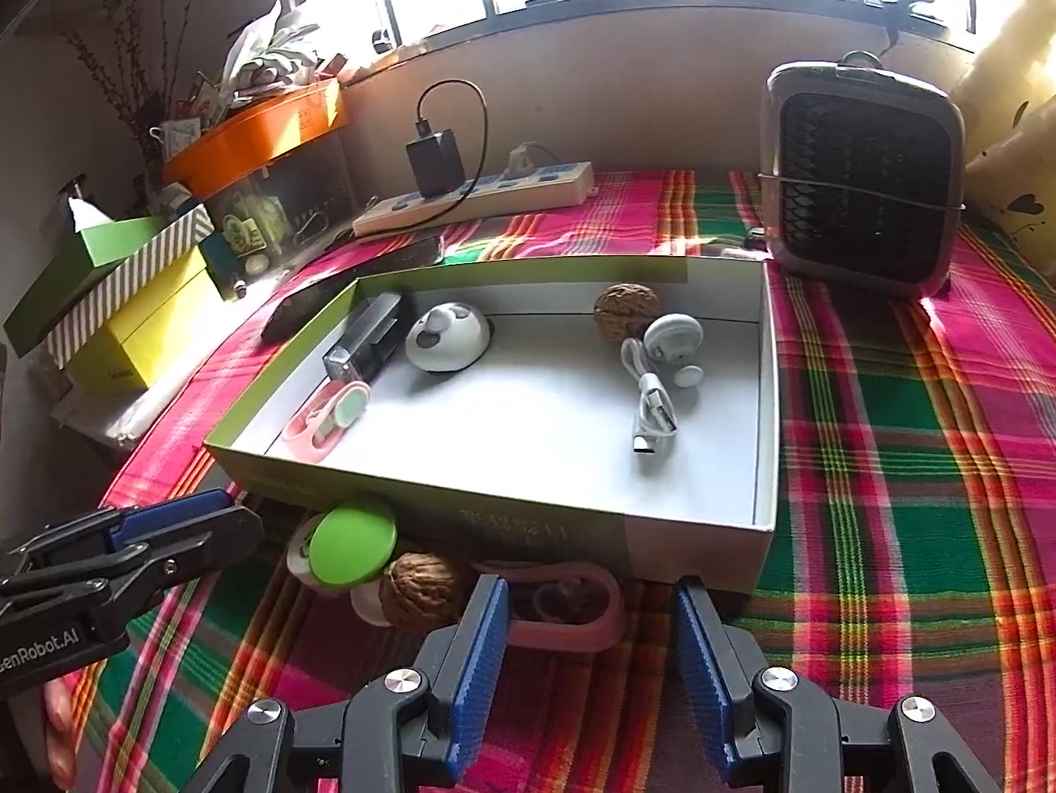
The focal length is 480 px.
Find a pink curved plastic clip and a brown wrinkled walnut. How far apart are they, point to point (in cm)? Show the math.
Pink curved plastic clip: pixel (313, 432), depth ≈ 19.3 cm
Brown wrinkled walnut: pixel (625, 308), depth ≈ 20.1 cm
Gap across the image ≈ 15.1 cm
Depth gap = 20.1 - 19.3 = 0.8 cm
Straight-line distance = sqrt(gap across the image^2 + depth gap^2) = sqrt(15.1^2 + 0.8^2) = 15.1 cm
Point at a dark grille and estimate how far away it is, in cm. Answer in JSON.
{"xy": [833, 139], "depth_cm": 17.7}
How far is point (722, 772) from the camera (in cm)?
6.7
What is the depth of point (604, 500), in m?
0.165
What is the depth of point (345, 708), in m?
0.071
